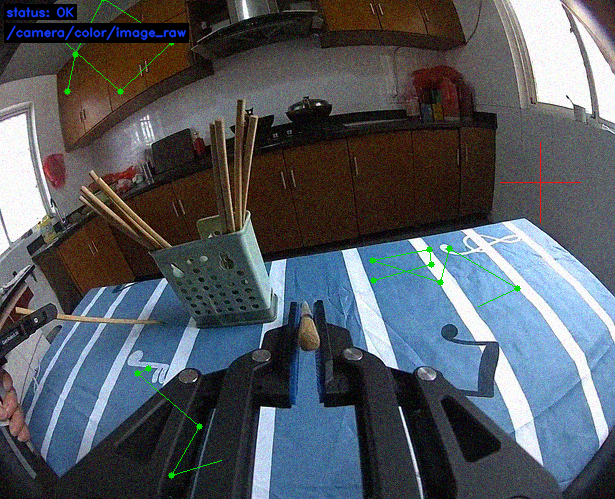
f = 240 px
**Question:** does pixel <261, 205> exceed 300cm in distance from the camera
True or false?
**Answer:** False

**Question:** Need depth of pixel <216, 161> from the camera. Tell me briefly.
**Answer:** Somewhere near 17cm.

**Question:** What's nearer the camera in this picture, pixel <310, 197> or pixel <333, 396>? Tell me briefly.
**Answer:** Pixel <333, 396>, it seems.

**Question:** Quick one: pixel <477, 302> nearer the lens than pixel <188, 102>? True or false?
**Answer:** True

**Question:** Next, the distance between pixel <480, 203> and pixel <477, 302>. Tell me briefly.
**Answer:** Roughly 167cm in a straight line.

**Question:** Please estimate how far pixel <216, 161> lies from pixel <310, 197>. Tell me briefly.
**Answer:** About 129cm.

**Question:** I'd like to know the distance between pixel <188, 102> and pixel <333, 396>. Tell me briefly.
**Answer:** Around 220cm, point to point.

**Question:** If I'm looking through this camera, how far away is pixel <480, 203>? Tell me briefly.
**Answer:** Roughly 145cm from the viewpoint.

